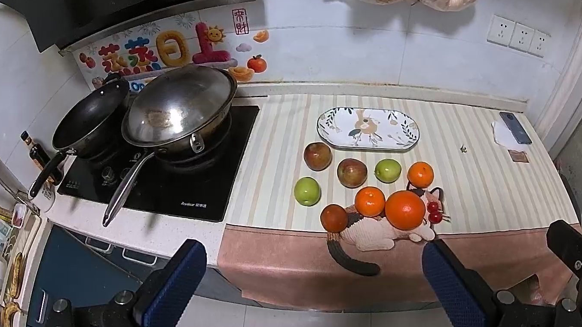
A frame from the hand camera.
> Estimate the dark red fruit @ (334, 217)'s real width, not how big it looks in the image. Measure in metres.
0.057 metres
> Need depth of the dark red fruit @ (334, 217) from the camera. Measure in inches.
19.9 inches
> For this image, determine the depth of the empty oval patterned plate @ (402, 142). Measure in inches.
26.5 inches
